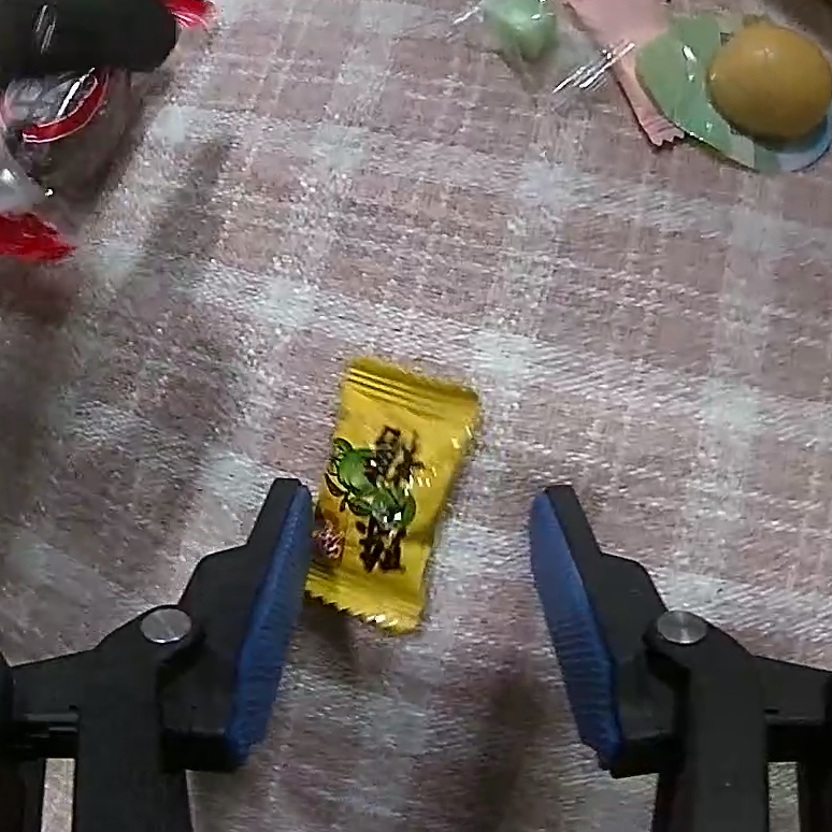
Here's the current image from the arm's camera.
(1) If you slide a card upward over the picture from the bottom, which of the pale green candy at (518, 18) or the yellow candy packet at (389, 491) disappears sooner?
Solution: the yellow candy packet
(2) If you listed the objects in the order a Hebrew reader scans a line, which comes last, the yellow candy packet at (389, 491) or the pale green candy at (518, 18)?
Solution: the yellow candy packet
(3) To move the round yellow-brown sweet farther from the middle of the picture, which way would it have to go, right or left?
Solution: right
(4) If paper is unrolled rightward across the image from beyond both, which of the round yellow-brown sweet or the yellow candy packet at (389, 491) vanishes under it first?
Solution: the yellow candy packet
